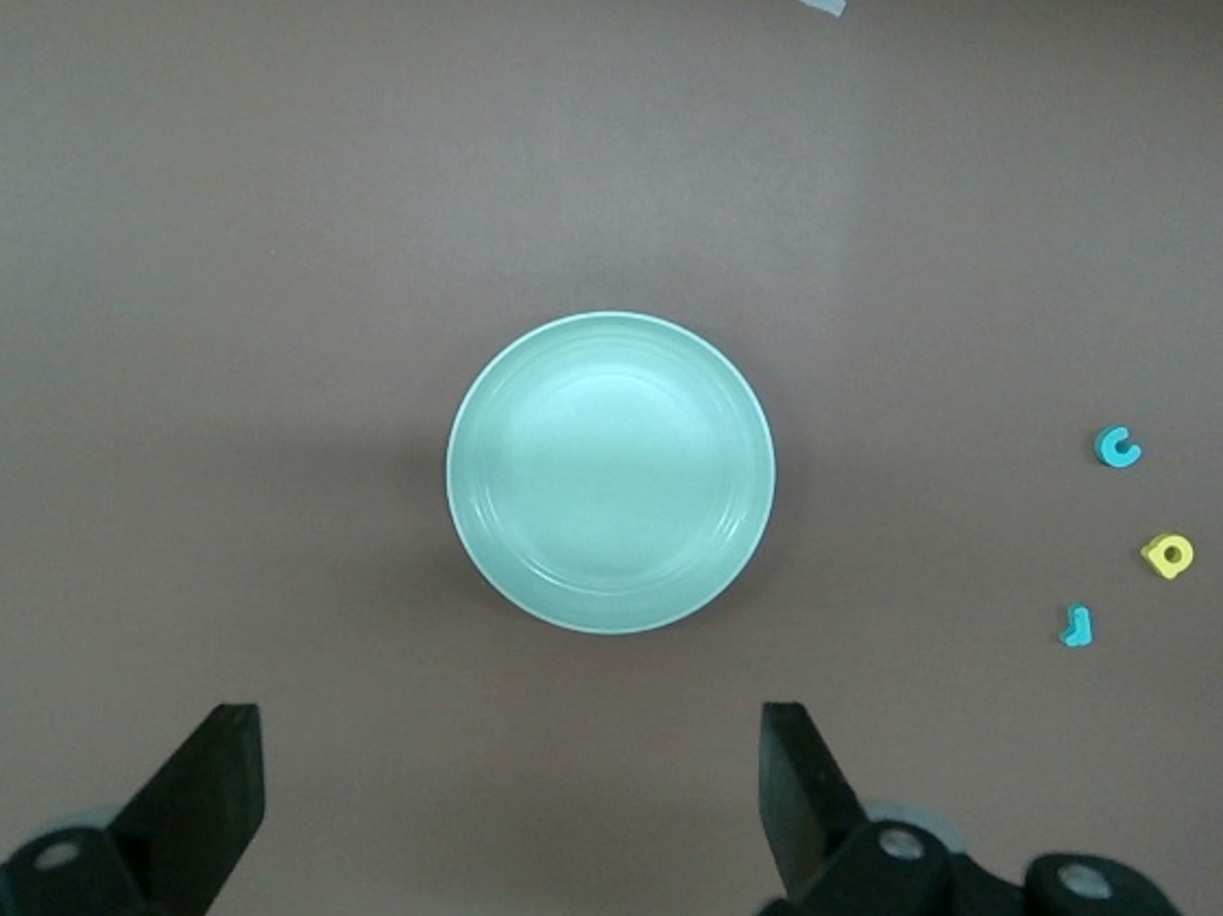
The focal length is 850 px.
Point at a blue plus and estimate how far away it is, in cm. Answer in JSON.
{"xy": [1115, 452], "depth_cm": 52.5}
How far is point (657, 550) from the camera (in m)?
0.535
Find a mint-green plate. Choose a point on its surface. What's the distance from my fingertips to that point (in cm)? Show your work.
Where the fingertips would meet: pixel (514, 721), depth ≈ 16.4 cm
Mint-green plate: pixel (611, 446), depth ≈ 53.0 cm
Forward = object depth - fingertip depth = 53.0 - 16.4 = 36.6 cm
Right of the fingertips ≈ 3.8 cm
Down from the fingertips ≈ -3.5 cm
Distance = sqrt(forward^2 + right^2 + down^2) = sqrt(36.6^2 + 3.8^2 + (-3.5)^2) = 37.0 cm
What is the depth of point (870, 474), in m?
0.534
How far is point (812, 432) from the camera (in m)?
0.532
